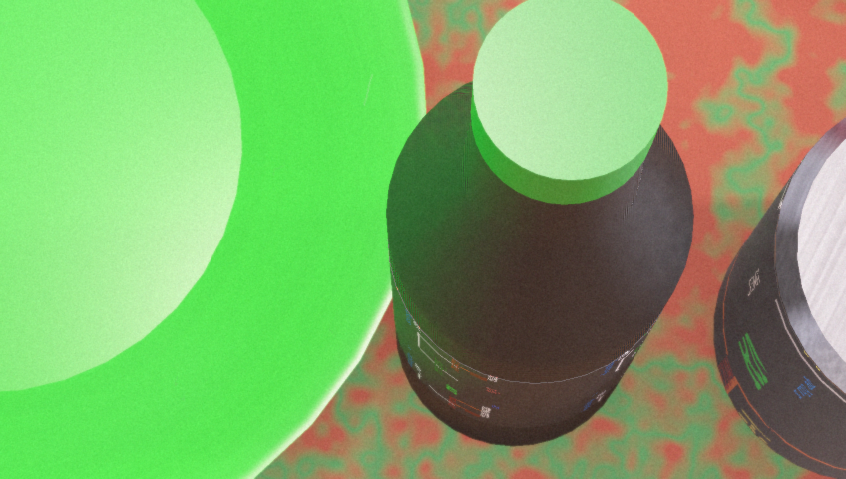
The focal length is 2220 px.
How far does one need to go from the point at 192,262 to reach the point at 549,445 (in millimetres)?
102

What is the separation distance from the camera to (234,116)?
57.5 cm

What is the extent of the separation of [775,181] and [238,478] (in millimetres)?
159

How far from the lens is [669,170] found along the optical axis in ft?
1.37

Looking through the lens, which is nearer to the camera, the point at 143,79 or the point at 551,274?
the point at 551,274

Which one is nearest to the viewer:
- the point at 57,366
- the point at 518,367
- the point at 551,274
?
the point at 551,274

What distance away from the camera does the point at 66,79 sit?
57.7 cm

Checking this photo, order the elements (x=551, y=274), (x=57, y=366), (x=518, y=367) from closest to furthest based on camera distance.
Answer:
(x=551, y=274)
(x=518, y=367)
(x=57, y=366)

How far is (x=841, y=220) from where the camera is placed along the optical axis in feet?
1.51

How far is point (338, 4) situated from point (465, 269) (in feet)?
0.58

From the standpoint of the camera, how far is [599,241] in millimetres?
391

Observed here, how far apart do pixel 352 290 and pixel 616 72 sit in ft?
0.71

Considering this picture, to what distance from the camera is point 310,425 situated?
562 mm

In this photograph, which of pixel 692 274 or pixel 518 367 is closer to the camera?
pixel 518 367

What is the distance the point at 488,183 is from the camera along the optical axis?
1.206ft

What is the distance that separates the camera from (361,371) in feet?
1.85

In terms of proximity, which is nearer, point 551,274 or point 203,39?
point 551,274

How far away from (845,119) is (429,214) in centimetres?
10.8

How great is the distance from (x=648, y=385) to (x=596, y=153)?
0.23 m

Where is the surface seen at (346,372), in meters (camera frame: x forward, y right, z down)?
(0.543, -0.019, 0.033)

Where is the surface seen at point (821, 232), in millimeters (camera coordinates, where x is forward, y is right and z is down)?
(460, 83, -2)

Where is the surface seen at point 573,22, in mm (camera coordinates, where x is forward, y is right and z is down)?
(343, 23, -34)

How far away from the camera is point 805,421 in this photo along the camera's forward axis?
1.653 feet
